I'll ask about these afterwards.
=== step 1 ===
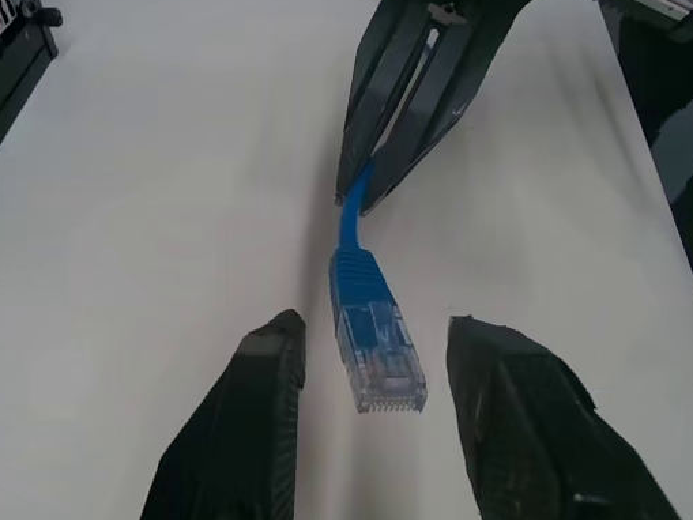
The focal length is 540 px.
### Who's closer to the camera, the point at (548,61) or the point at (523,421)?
The point at (523,421) is nearer the lens.

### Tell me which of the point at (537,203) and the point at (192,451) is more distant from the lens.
It would be the point at (537,203).

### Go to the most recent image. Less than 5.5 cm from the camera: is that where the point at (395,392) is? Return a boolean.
False

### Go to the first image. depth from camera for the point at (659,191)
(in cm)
Roughly 25.3 cm.

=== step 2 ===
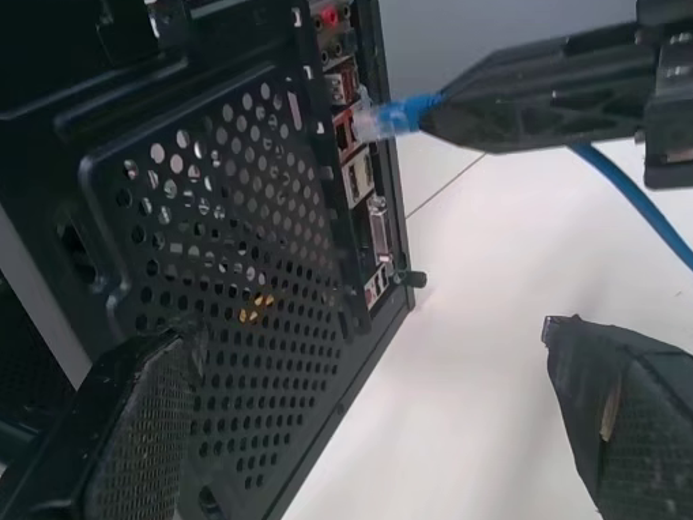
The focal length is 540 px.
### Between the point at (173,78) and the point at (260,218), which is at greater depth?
My answer is the point at (260,218).

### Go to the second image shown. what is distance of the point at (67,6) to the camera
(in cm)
I'd say 12.2 cm.

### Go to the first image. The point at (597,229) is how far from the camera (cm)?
Around 23.6 cm.

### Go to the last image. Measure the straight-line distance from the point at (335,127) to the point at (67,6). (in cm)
roughly 12.9 cm

